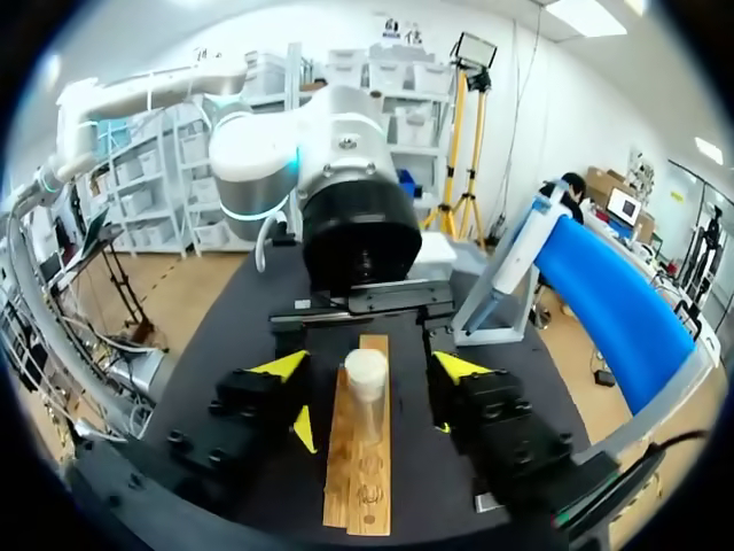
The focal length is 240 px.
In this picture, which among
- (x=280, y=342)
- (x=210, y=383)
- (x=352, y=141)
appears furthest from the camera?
(x=210, y=383)

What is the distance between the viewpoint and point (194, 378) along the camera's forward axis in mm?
293

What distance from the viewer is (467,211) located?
188.1 cm

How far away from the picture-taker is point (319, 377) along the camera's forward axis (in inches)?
13.19

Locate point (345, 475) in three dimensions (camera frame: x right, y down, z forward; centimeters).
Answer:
(-3.0, 23.5, 19.8)

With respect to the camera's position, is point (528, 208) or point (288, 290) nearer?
point (528, 208)

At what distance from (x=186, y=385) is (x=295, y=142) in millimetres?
402

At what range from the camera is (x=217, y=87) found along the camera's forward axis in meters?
0.342

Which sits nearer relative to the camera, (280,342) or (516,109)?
(280,342)

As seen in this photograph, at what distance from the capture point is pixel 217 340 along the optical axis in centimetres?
37.0

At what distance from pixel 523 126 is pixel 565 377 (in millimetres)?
2306

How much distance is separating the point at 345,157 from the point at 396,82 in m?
1.699

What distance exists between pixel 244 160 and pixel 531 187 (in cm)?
286.4

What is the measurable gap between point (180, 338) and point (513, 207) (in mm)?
3283

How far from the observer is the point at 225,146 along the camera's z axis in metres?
0.195

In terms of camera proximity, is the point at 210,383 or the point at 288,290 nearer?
the point at 210,383

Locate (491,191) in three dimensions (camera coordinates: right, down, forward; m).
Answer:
(1.246, -0.805, 2.219)

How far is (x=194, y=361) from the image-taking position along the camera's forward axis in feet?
1.055

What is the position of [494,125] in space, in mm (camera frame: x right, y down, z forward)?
(1203, -1395, 1847)

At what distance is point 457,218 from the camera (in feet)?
7.440

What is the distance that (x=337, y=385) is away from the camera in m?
0.315

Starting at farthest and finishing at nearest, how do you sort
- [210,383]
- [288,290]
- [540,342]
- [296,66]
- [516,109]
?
[516,109] → [296,66] → [288,290] → [540,342] → [210,383]

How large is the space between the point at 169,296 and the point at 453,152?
253.5 cm
